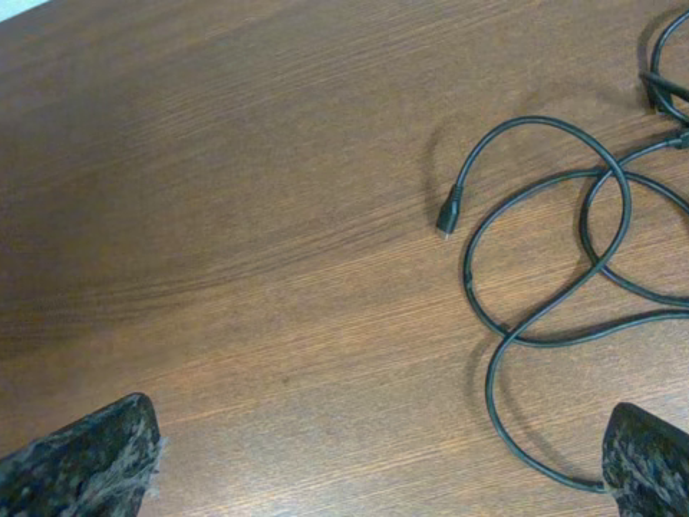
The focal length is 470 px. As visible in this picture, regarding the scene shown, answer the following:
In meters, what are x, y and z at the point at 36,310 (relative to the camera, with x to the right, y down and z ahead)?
(-0.304, 0.052, 0.491)

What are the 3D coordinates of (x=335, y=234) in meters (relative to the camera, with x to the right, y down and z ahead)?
(-0.007, -0.020, 0.409)

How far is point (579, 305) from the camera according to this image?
33.4 centimetres

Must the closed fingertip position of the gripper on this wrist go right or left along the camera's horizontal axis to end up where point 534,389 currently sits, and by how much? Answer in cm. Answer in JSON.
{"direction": "right", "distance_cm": 13.2}

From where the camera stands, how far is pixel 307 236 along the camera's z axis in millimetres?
417

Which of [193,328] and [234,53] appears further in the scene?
[234,53]

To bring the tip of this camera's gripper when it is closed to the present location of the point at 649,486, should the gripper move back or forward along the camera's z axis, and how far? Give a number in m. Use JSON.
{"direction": "back", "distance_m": 0.017}

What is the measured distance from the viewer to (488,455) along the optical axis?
0.33m

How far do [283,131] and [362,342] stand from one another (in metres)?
0.21

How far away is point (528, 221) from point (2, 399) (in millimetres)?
515

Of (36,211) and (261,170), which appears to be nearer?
(261,170)

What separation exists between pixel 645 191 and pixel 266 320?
32.4 centimetres

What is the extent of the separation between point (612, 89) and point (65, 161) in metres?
0.55

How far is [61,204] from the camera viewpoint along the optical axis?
0.52m

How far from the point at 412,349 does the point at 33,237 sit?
1.365 ft

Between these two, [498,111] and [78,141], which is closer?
[498,111]

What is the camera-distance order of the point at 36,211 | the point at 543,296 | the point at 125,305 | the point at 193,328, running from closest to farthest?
1. the point at 543,296
2. the point at 193,328
3. the point at 125,305
4. the point at 36,211

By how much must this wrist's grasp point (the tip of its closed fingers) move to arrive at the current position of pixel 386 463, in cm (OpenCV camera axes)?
(2.4, 12.2, 25.7)

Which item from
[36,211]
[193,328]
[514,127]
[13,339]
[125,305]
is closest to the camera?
[514,127]

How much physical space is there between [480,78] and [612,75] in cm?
10.8

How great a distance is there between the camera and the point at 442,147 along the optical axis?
1.302 feet

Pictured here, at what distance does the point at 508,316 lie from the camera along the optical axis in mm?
348

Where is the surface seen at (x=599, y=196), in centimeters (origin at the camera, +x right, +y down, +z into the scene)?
(20.0, -4.9, 34.7)

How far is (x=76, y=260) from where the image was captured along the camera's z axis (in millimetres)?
491

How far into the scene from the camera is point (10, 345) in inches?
19.31

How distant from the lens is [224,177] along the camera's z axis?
0.46 m

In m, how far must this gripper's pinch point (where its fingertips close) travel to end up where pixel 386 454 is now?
0.28
